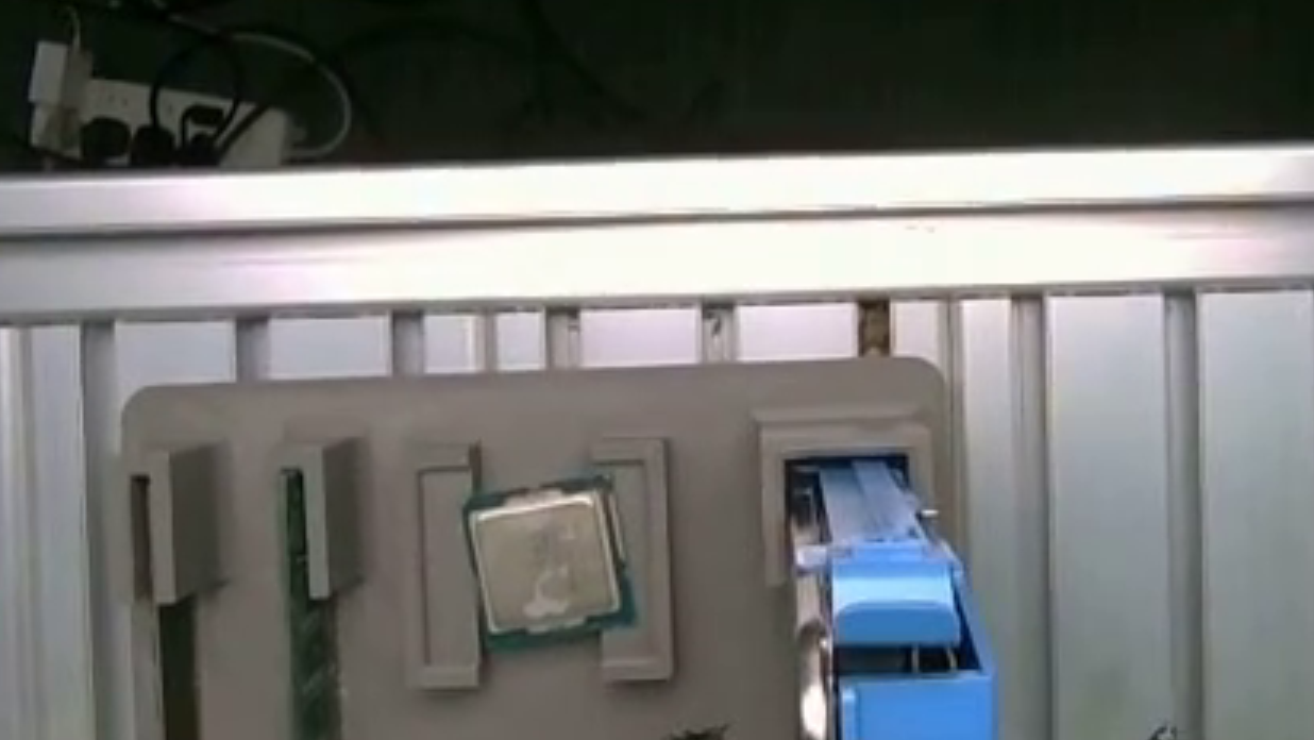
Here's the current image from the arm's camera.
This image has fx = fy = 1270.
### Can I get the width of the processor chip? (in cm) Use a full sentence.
The true width of the processor chip is 3.7 centimetres.

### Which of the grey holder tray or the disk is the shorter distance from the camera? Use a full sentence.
Looking at the grey holder tray and the disk, the camera sits closer to the disk.

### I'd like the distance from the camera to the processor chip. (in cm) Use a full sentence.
In camera coordinates, the processor chip has a depth of 30.1 centimetres.

